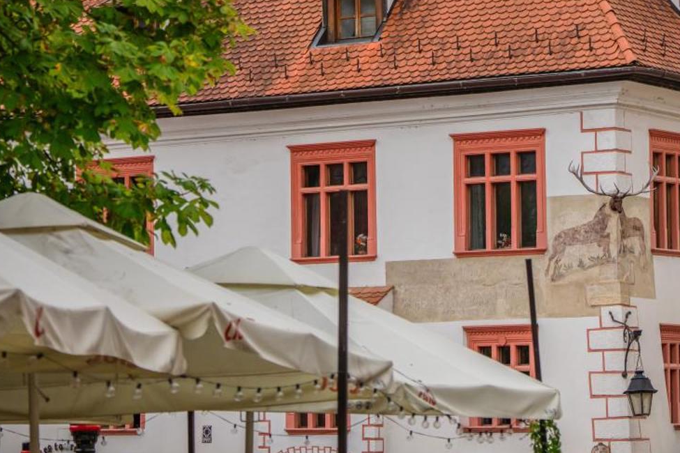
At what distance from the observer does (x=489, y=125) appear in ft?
101

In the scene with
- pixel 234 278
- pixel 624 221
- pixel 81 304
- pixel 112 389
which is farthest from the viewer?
pixel 624 221

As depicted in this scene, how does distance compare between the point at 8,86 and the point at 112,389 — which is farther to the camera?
the point at 8,86

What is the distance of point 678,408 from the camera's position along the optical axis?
99.9 feet

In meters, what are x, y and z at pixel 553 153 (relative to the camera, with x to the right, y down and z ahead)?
(2.95, -1.01, 30.14)

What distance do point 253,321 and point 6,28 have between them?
5.94 metres

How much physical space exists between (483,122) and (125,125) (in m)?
11.3

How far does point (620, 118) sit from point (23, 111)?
11816 millimetres

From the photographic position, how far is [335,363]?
15.2m

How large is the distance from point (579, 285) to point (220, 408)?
12.3 metres

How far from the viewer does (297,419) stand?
32054mm

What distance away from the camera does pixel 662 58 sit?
30362 mm

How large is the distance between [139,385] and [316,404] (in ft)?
11.7

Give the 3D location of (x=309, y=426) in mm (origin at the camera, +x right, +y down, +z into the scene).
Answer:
(-439, 2900, 31858)

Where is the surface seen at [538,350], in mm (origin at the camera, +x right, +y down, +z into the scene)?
(2650, 1659, 29232)

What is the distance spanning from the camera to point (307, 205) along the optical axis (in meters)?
32.4

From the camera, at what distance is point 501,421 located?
30.2 metres

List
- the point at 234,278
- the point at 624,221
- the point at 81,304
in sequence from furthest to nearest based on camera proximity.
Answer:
the point at 624,221, the point at 234,278, the point at 81,304

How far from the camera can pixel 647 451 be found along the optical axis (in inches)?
1157

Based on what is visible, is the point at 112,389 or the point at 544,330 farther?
the point at 544,330

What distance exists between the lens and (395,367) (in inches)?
660

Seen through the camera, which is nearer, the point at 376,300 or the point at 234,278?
the point at 234,278

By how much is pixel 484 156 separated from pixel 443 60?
150cm
